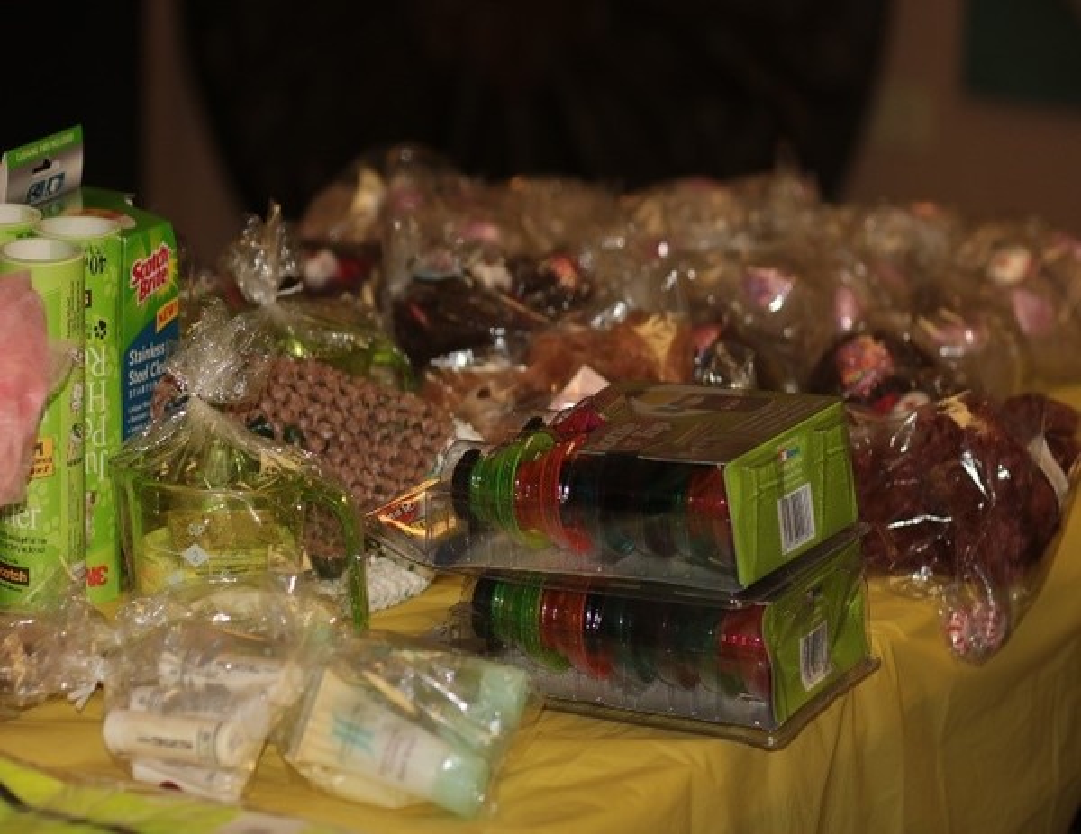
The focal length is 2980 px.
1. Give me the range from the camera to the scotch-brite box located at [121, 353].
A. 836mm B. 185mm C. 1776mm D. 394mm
C.
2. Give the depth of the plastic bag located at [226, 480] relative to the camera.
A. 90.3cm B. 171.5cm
B.
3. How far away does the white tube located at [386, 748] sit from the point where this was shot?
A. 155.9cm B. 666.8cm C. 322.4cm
A.
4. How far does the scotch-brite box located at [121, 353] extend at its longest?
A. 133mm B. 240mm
B.
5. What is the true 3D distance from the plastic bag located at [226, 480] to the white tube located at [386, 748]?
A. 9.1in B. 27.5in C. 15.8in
A.
